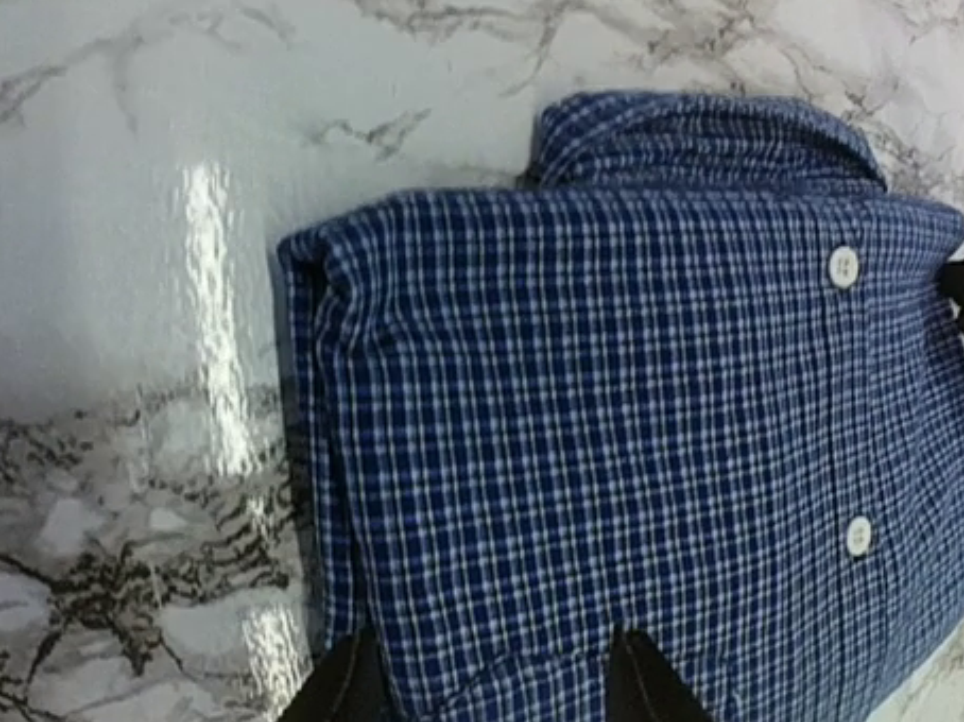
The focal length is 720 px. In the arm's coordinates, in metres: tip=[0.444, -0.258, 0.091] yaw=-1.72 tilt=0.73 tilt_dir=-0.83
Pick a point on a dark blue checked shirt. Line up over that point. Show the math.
Dark blue checked shirt: at (650, 387)
Where the gripper would land: (364, 576)
Gap right in the image ≈ 0.073 m
Gap up in the image ≈ 0.039 m
Image right, in the arm's axes = (cos(yaw), sin(yaw)) = (cos(-1.72), sin(-1.72)) = (-0.149, -0.989)
Image up, in the arm's axes = (-sin(yaw), cos(yaw)) = (0.989, -0.149)
Move = gap right × image right + gap up × image up = 0.073 × (-0.149, -0.989) + 0.039 × (0.989, -0.149) = (0.028, -0.078) m
Target = tip + move = (0.444, -0.258) + (0.028, -0.078) = (0.472, -0.336) m
Distance to move = √(0.028² + (-0.078)²) = 0.083 m
Lined up to begin with (within 0.02 m)? 0.083 ≥ 0.02, so no
